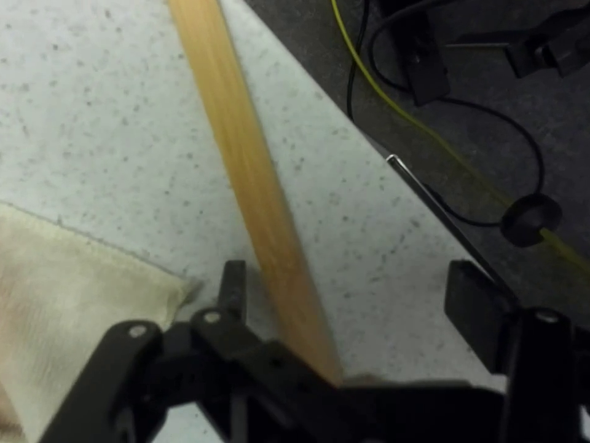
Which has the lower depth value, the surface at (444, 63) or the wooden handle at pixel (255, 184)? Pretty sure it's the wooden handle at pixel (255, 184).
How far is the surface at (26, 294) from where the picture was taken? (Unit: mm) Depth: 159 millimetres.
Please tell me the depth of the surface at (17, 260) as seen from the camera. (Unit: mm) Its depth is about 157 millimetres.
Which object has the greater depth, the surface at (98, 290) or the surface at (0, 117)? The surface at (98, 290), it's more distant.
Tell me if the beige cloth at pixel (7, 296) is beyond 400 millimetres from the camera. No.
